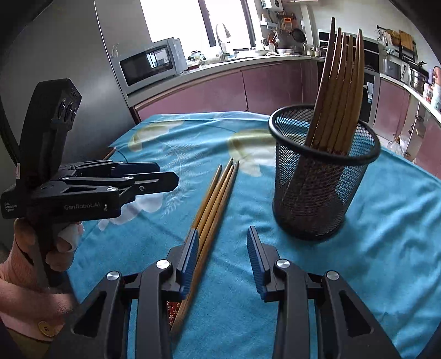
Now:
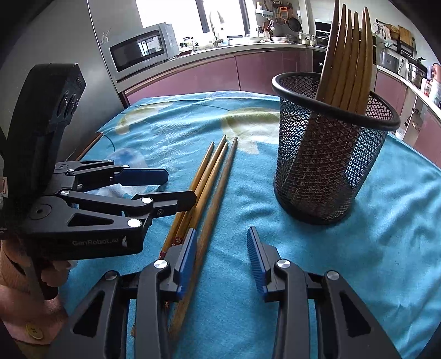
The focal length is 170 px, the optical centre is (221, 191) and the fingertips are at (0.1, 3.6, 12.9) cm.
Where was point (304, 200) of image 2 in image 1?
[298, 218]
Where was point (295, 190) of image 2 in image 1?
[290, 210]
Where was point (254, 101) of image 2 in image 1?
[258, 122]
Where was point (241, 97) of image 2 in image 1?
[246, 119]
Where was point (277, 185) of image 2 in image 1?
[275, 205]
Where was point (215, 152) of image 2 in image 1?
[222, 174]
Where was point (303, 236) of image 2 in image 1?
[297, 250]
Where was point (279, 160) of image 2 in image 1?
[276, 185]
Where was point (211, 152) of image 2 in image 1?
[219, 174]
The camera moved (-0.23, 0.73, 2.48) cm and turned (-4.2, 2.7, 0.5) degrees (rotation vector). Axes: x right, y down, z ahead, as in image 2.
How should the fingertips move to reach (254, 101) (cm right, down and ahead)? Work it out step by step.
In image 1: (258, 122)
Lens distortion: too large to triangulate
Depth by eye ≈ 26.9 cm
Right of the camera ≈ 6.0 cm
Down from the camera ≈ -16.1 cm
From the fingertips = (right, down, depth) - fingertips = (6.0, -16.1, 26.9) - (0.1, 3.6, 12.9) = (5.9, -19.7, 14.0) cm
If I closed now, would that point be between the fingertips? no
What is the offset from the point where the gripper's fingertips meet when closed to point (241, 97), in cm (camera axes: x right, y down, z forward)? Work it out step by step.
In image 1: (246, 119)
Lens distortion: too large to triangulate
Depth by eye ≈ 28.3 cm
Right of the camera ≈ 3.8 cm
Down from the camera ≈ -17.5 cm
From the fingertips = (right, down, depth) - fingertips = (3.8, -17.5, 28.3) - (0.1, 3.6, 12.9) = (3.7, -21.1, 15.4) cm
If I closed now, would that point be between the fingertips? no
